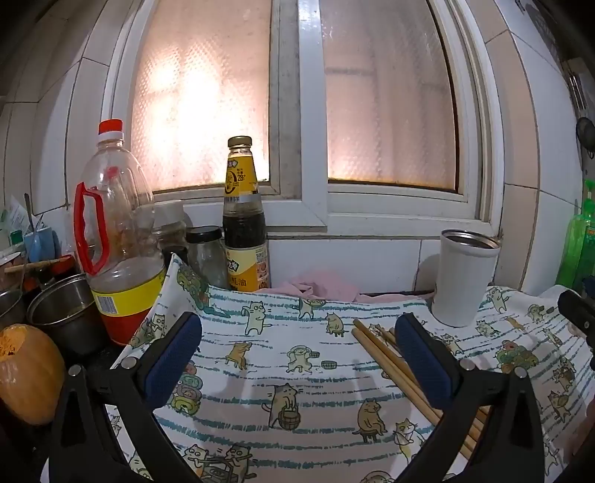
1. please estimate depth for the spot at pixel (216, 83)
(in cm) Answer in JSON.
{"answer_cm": 31.0}
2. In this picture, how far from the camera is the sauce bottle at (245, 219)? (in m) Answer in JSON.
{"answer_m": 0.287}
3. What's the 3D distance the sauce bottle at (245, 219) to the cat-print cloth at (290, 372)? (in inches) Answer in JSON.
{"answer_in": 7.4}
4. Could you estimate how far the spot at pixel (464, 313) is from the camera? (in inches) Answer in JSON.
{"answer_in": 9.2}
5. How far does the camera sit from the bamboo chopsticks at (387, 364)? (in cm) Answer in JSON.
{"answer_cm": 20.3}
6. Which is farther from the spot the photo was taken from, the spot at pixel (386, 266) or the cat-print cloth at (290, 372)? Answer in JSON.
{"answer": "spot at pixel (386, 266)"}
